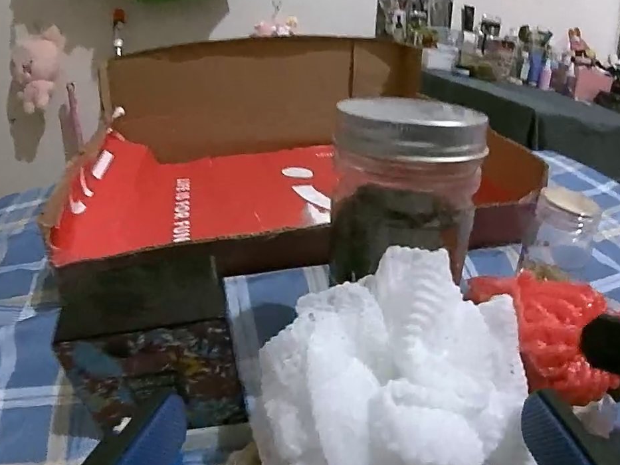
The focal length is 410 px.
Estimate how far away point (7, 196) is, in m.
0.362
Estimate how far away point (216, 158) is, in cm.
43.6
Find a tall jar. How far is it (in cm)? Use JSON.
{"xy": [405, 157], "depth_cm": 12.3}
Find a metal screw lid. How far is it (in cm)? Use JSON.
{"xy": [383, 127], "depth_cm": 12.1}
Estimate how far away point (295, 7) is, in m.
1.048
